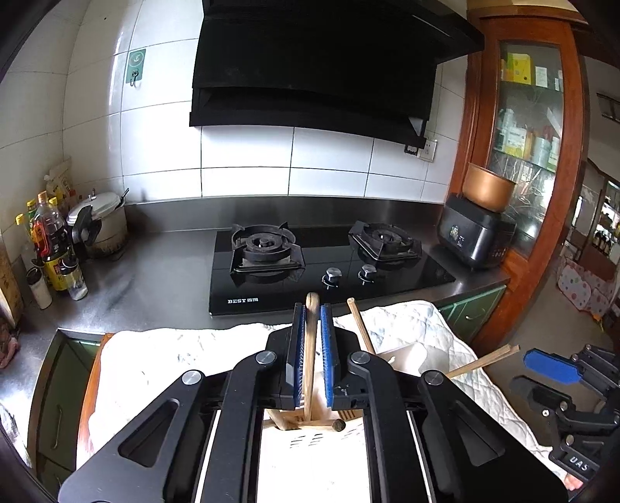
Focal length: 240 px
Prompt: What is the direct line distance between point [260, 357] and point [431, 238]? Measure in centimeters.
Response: 106.0 centimeters.

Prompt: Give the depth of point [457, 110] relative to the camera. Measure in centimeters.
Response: 89.4 centimeters.

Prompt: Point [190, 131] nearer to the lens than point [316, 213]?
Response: Yes.

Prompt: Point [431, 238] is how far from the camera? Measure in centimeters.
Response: 98.2 centimeters.

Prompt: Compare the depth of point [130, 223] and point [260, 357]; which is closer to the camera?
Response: Point [260, 357].

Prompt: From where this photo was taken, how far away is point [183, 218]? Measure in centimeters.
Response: 79.4 centimeters.

